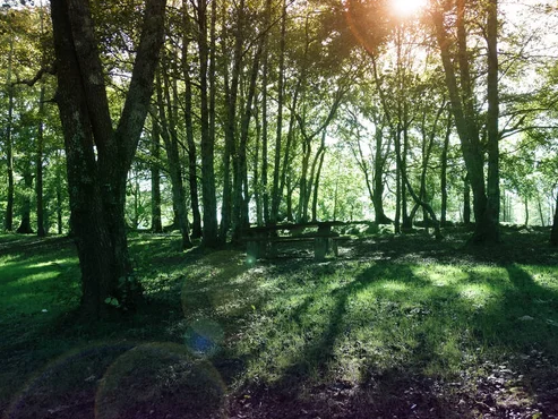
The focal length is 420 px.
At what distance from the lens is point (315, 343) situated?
4.67m

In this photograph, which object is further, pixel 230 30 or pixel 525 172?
pixel 525 172

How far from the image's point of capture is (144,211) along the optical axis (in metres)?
41.0

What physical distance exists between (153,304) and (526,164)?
106 ft

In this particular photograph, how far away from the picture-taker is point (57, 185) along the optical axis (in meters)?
24.6

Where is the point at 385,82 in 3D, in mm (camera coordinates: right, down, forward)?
(5026, -6005, 19842)

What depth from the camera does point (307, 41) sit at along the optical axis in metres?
19.8

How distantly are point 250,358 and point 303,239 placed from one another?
303 inches

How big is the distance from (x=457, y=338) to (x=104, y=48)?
29.2 feet

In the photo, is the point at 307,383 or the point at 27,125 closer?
the point at 307,383

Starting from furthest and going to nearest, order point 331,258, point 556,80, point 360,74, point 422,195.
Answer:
1. point 422,195
2. point 360,74
3. point 556,80
4. point 331,258

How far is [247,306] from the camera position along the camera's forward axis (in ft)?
21.6

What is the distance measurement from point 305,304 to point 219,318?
130 cm

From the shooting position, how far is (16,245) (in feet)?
63.7

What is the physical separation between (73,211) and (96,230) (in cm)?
40

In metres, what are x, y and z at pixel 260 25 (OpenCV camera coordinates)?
(-0.73, -7.51, 17.20)

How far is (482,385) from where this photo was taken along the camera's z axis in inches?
139

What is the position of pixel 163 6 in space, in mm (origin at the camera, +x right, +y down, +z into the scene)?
(-1666, -2936, 6103)

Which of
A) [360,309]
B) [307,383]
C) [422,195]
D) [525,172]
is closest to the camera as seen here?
[307,383]

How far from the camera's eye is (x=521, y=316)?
5.18 meters

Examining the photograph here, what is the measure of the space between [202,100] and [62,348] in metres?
11.5

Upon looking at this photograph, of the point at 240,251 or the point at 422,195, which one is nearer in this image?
the point at 240,251

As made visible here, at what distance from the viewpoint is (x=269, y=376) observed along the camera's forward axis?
3971mm
